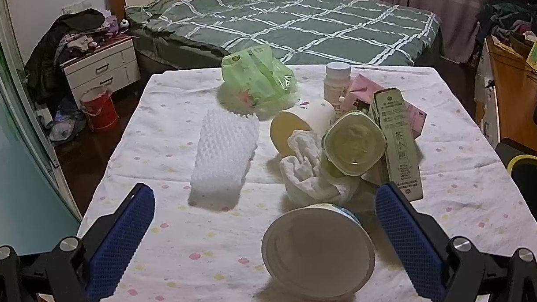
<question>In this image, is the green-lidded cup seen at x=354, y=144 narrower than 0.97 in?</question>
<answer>No.</answer>
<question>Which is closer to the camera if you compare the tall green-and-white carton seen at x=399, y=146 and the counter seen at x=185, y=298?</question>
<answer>The counter.</answer>
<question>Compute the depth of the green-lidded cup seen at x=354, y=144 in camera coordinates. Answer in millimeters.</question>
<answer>223 mm.</answer>
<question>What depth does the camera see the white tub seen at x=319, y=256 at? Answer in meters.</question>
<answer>0.220 m.</answer>
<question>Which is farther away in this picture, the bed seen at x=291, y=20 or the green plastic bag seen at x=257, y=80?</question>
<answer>The bed.</answer>
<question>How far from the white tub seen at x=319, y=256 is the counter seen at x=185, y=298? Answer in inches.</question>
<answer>5.2 in.</answer>
